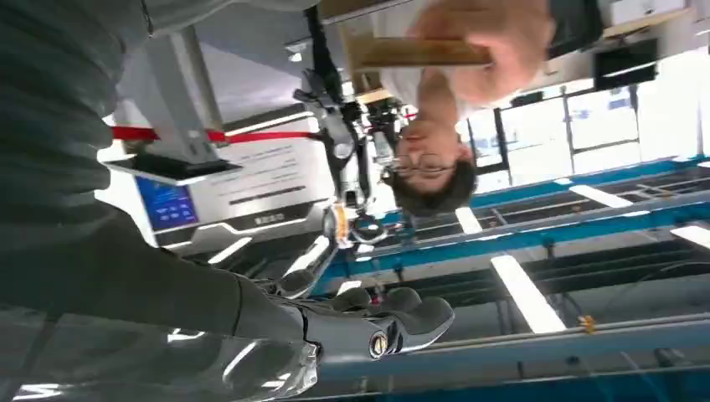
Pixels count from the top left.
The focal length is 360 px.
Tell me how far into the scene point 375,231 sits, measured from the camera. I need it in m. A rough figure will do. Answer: Estimated at 2.4 m.
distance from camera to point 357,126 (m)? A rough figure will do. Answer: That's 2.1 m.
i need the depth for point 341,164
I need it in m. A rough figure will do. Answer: Approximately 2.0 m.
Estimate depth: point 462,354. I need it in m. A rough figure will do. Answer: Roughly 2.4 m.
